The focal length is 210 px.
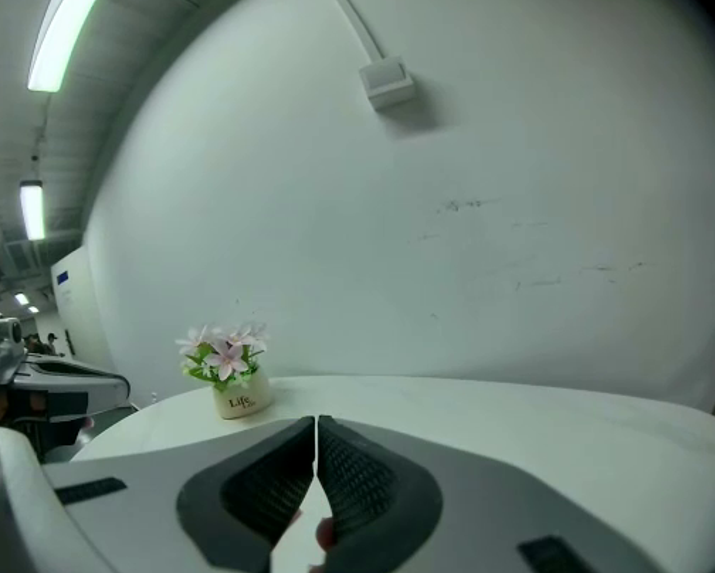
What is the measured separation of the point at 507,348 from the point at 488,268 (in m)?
0.15

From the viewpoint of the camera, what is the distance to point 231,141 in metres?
0.48

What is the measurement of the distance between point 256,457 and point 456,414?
0.33 meters

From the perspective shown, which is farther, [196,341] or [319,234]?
[319,234]

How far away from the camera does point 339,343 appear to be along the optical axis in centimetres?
46.7

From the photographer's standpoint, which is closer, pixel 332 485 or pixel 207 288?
pixel 332 485

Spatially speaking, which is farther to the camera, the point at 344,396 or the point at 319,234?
the point at 319,234

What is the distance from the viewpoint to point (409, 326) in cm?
41.6

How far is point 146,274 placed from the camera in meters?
0.73

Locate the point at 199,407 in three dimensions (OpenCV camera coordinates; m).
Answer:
(-0.360, 0.277, 0.364)

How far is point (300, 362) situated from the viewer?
0.51 meters

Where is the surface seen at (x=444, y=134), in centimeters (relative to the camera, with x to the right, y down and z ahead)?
(16.2, -27.4, 34.7)

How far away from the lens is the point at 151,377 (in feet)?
3.05

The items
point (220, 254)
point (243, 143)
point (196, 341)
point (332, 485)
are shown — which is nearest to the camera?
point (332, 485)

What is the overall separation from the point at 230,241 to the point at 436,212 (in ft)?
1.66

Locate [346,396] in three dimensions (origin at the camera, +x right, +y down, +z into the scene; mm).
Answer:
(-16, 214, 385)

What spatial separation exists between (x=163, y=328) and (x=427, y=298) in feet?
3.54

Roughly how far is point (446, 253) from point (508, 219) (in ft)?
0.41

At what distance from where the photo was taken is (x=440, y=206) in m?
0.37

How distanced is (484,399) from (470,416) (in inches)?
2.02

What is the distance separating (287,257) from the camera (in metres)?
0.48

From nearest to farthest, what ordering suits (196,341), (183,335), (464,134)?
(196,341), (464,134), (183,335)

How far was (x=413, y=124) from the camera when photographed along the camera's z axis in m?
0.36
